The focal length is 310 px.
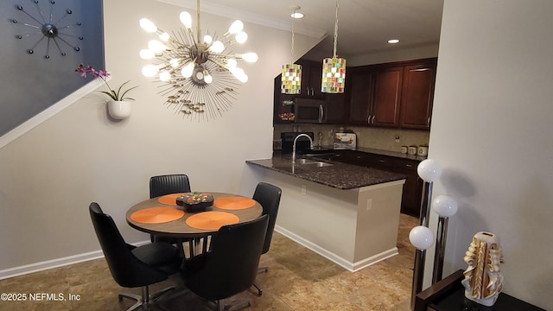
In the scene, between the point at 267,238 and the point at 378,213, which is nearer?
the point at 267,238

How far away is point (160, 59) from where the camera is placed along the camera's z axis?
10.7 feet

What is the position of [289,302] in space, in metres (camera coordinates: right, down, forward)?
(0.11, 1.20, 2.48)

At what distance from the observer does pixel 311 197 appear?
11.6ft

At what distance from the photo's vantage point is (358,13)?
351 centimetres

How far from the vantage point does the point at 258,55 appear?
390 centimetres

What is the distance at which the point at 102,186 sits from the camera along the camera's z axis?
3125mm

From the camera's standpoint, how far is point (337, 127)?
631 cm

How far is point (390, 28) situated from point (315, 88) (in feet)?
5.19

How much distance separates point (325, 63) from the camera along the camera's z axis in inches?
105

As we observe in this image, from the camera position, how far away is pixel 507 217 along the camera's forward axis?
1697 millimetres

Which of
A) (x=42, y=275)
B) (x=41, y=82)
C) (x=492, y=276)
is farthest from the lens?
(x=41, y=82)

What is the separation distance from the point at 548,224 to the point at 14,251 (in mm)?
4007

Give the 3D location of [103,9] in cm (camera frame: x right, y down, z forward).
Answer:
(-166, -140, 293)

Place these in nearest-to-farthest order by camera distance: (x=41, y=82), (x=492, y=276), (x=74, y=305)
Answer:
1. (x=492, y=276)
2. (x=74, y=305)
3. (x=41, y=82)

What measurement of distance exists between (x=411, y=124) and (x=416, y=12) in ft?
6.40

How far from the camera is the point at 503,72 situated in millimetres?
1679

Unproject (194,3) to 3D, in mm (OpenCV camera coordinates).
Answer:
(-898, -1667, 3355)

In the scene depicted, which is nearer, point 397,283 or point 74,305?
point 74,305

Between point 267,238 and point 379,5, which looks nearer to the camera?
point 267,238

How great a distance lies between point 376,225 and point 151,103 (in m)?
2.72

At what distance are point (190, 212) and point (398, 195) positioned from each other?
2.21m

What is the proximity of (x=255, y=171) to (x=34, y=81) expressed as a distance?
2737mm
